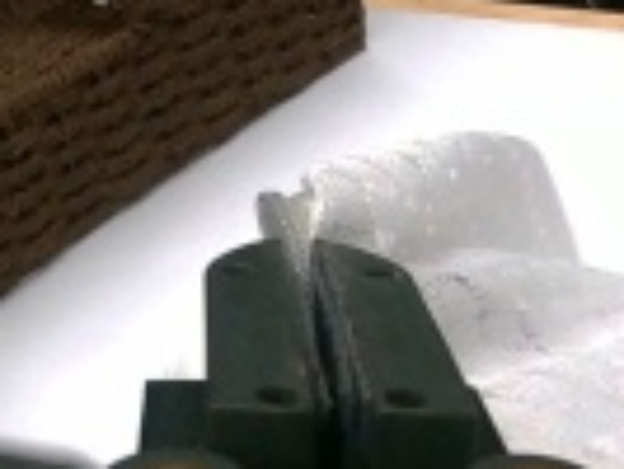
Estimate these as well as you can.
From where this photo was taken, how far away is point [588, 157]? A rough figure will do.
Somewhere near 392 millimetres.
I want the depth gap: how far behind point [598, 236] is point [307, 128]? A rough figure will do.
It's 104 millimetres deeper.
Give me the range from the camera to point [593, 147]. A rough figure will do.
That's 398 millimetres.
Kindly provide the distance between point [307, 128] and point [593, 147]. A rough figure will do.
Just about 121 millimetres.
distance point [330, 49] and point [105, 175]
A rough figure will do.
About 142 millimetres.
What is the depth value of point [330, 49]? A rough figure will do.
492 millimetres, roughly.
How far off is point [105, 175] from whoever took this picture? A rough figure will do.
Roughly 403 millimetres.
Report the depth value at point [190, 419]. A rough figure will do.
90 millimetres or so.
